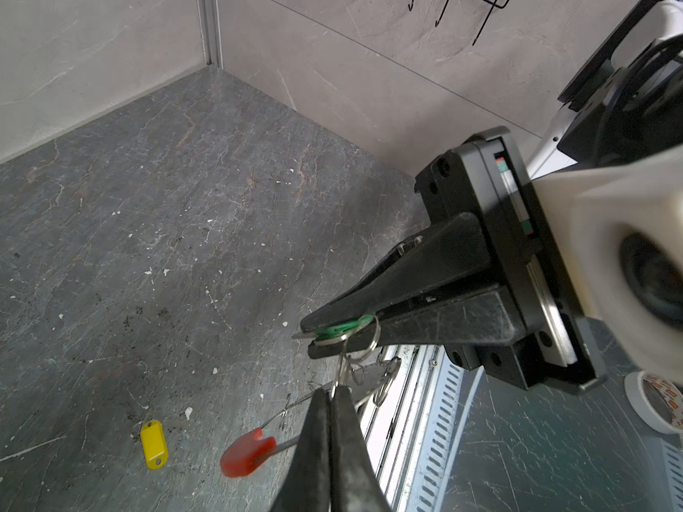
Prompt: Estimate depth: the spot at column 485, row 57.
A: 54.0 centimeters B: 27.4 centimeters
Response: A

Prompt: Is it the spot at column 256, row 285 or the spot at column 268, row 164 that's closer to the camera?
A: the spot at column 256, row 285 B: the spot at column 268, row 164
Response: A

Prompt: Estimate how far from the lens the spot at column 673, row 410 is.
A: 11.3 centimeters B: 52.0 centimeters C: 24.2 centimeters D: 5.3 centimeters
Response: B

